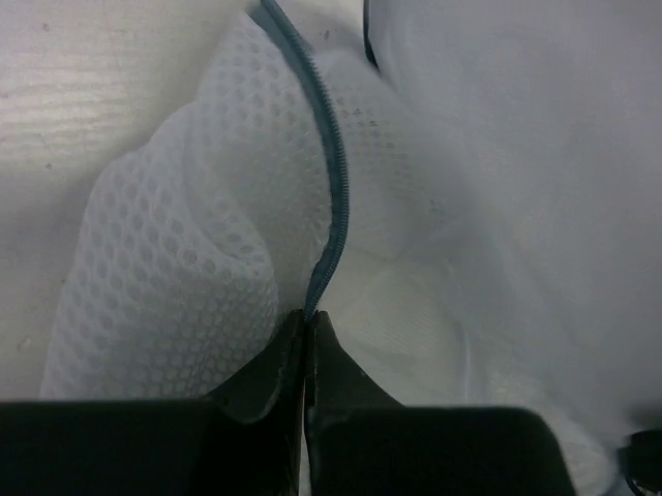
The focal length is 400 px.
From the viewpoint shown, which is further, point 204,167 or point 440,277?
point 440,277

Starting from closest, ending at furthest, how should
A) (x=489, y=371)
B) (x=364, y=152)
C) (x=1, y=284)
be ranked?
(x=1, y=284) < (x=364, y=152) < (x=489, y=371)

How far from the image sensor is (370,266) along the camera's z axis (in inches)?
7.04

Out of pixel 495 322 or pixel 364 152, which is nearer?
pixel 364 152

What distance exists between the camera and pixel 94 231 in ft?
0.323

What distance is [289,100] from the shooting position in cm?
12.5

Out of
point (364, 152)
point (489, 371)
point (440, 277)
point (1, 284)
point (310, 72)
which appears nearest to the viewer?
point (1, 284)

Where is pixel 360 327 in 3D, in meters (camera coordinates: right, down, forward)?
(0.010, 0.033, 0.178)

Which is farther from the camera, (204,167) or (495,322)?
(495,322)

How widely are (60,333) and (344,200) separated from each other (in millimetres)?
97

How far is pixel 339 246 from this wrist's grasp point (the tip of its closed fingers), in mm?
29

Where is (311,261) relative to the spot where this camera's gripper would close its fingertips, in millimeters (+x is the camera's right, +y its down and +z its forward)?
(-1, -20, 3)

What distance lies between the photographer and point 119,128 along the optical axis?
10.6cm

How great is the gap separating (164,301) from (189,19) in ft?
0.263

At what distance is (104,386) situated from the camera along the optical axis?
99mm

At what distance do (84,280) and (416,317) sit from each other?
14.9 cm

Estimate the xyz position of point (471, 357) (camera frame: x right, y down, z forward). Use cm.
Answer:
(7.6, 6.0, 23.0)

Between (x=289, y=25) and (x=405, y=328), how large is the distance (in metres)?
0.141

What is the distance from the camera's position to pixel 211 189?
113 mm

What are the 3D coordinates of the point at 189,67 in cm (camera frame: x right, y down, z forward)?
(-4.3, -5.3, 11.6)

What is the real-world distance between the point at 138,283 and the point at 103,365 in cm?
2.2

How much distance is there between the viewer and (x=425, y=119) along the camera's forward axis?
176mm

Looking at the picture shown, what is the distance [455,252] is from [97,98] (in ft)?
0.538

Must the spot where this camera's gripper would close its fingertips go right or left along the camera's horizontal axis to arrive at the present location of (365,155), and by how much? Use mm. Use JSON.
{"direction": "right", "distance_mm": 19}

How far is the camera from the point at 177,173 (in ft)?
0.348

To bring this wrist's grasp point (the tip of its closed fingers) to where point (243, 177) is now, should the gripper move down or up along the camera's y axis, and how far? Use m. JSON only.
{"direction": "up", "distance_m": 0.047}

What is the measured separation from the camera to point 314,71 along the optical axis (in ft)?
0.437
